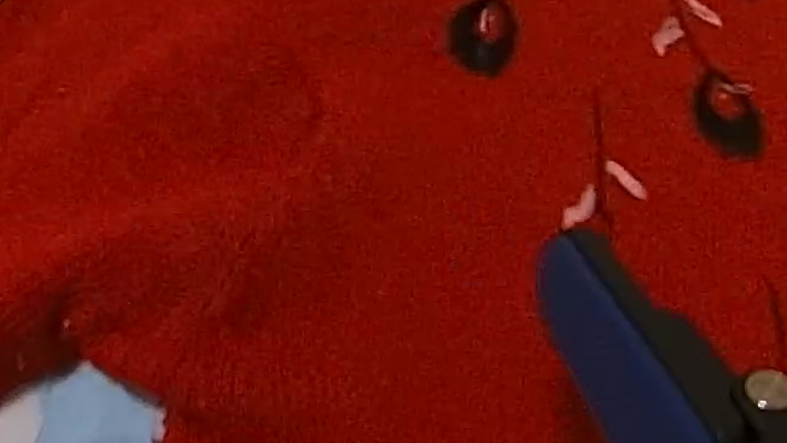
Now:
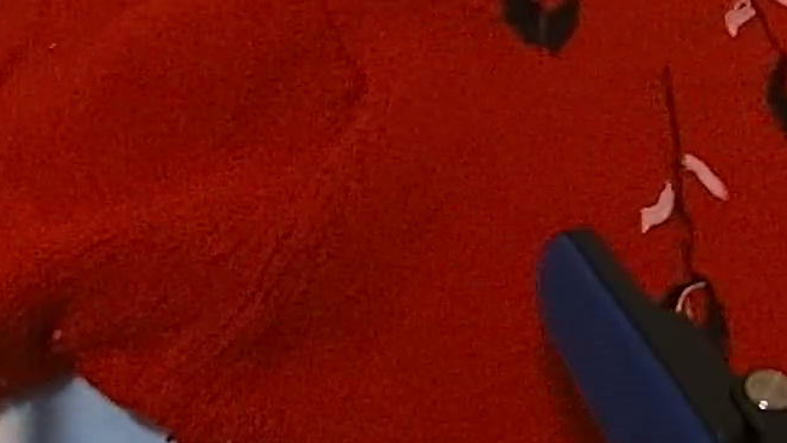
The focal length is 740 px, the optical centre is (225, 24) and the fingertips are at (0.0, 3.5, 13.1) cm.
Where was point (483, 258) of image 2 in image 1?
[423, 252]
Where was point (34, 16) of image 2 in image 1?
[43, 63]
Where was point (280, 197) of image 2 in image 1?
[249, 204]
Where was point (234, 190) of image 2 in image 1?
[211, 199]
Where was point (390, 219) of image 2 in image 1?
[343, 221]
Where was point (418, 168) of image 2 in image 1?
[367, 178]
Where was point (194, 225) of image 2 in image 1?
[178, 229]
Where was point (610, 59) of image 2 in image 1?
[544, 80]
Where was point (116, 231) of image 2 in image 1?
[113, 236]
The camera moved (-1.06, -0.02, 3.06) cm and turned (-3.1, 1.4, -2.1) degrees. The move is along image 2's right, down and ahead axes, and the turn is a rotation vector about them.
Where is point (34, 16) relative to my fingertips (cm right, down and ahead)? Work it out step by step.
Match in image 1: (43, 63)
Lens distortion: too large to triangulate
Depth by eye ≈ 19.5 cm
Right of the camera = (x - centre x) · depth / focal length = (34 - 225) · 19.5 / 740 = -5.0 cm
Down from the camera = (y - centre y) · depth / focal length = (16 - 24) · 19.5 / 740 = -0.2 cm
From the fingertips = (right, down, depth) - fingertips = (-5.0, -0.2, 19.5) - (0.0, 3.5, 13.1) = (-5.0, -3.7, 6.4) cm
Between the fingers? no
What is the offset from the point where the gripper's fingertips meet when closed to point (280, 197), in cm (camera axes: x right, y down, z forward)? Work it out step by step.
Match in image 1: (249, 204)
Lens distortion: small
Corrected for the turn = (249, 204) rotated by (3.1, -1.4, 2.1) degrees = (225, 162)
Disparity in x = 225 - 280 = -55 px
Pixels from centre = 225 - 225 = 0 px
Depth = (focal length · move right - pixels from centre · move ahead) / disparity = (740 · (-1.06) - 0 · 3.06) / (-55) = (-784.4 - 0) / (-55) = -784.4 / (-55) = 14.3 cm
Right of the camera = (x - centre x) · depth / focal length = (280 - 225) · 14.3 / 740 = 1.1 cm
Down from the camera = (y - centre y) · depth / focal length = (197 - 24) · 14.3 / 740 = 3.3 cm
From the fingertips = (right, down, depth) - fingertips = (1.1, 3.3, 14.3) - (0.0, 3.5, 13.1) = (1.1, -0.2, 1.2) cm
Between the fingers? maybe
